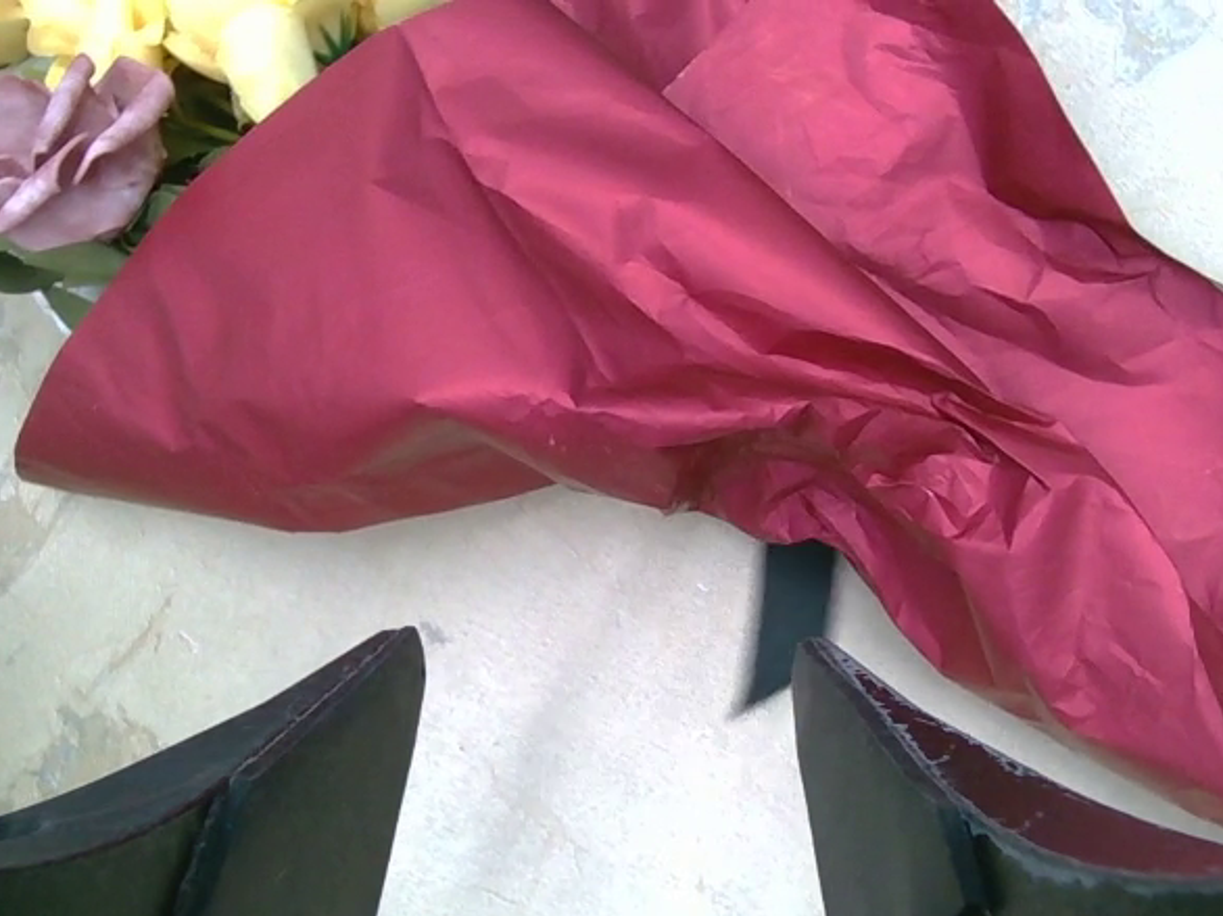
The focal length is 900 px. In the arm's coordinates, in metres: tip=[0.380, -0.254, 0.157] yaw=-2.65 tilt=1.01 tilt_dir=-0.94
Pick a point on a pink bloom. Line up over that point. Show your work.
Pink bloom: pixel (63, 151)
Spot straight below the gripper: (720, 650)
Error right in the picture ≈ -0.132 m
Error up in the picture ≈ 0.110 m
Picture right, in the arm's axes = (cos(yaw), sin(yaw)) = (cos(-2.65), sin(-2.65)) = (-0.882, -0.472)
Picture up, in the arm's axes = (-sin(yaw), cos(yaw)) = (0.472, -0.882)
Move = error right · picture right + error up · picture up = -0.132 · (-0.882, -0.472) + 0.110 · (0.472, -0.882) = (0.168, -0.035) m
Target = tip + move = (0.380, -0.254) + (0.168, -0.035) = (0.548, -0.289) m
Length of the move = √(0.168² + (-0.035)²) = 0.172 m
Lined up before moving (within 0.02 m)? 0.172 ≥ 0.02, so no
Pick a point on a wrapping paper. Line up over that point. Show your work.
Wrapping paper: pixel (685, 255)
Spot straight below the gripper: (720, 650)
Error right in the picture ≈ 0.004 m
Error up in the picture ≈ 0.093 m
Picture right, in the arm's axes = (cos(yaw), sin(yaw)) = (cos(-2.65), sin(-2.65)) = (-0.882, -0.472)
Picture up, in the arm's axes = (-sin(yaw), cos(yaw)) = (0.472, -0.882)
Move = error right · picture right + error up · picture up = 0.004 · (-0.882, -0.472) + 0.093 · (0.472, -0.882) = (0.040, -0.084) m
Target = tip + move = (0.380, -0.254) + (0.040, -0.084) = (0.420, -0.338) m
Length of the move = √(0.040² + (-0.084)²) = 0.093 m
Lined up before moving (within 0.02 m)? 0.093 ≥ 0.02, so no
